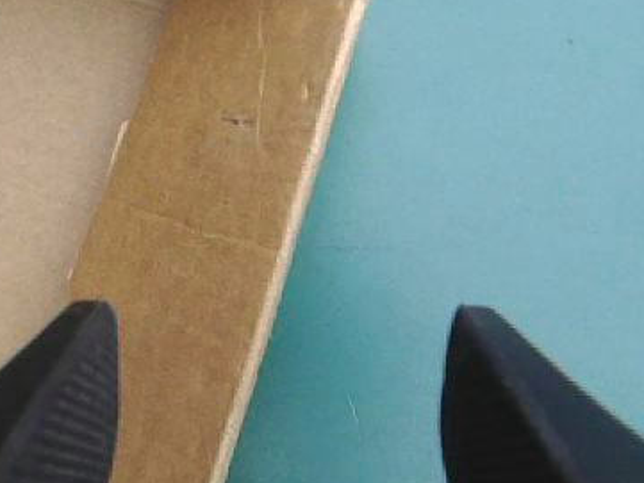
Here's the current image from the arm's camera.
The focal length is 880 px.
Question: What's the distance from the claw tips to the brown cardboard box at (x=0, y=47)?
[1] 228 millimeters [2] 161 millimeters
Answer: 1

